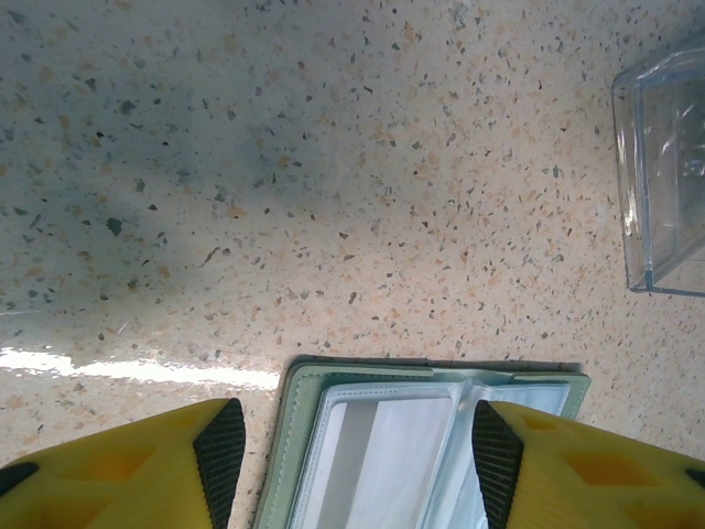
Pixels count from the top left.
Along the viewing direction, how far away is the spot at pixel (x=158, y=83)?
~102 mm
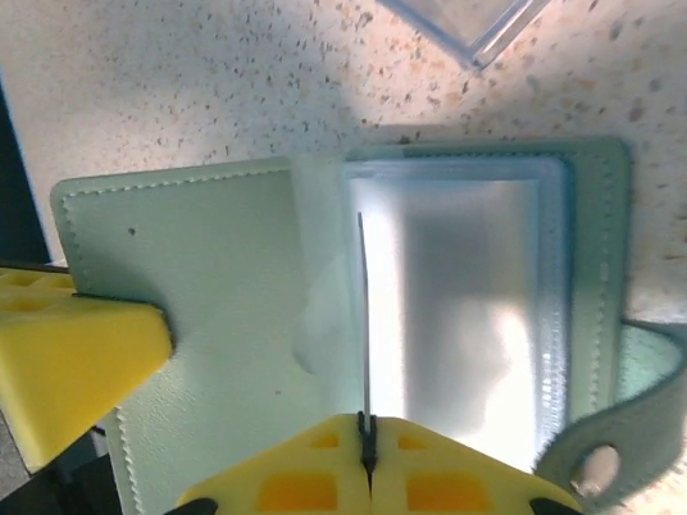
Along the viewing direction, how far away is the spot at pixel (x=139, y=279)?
~132 mm
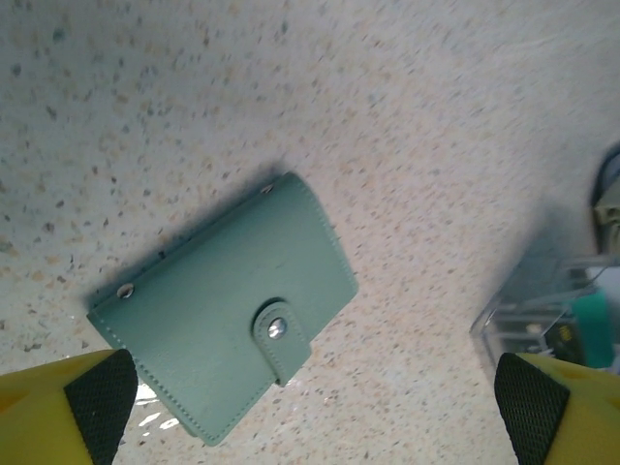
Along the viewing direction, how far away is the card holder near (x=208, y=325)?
~154 mm
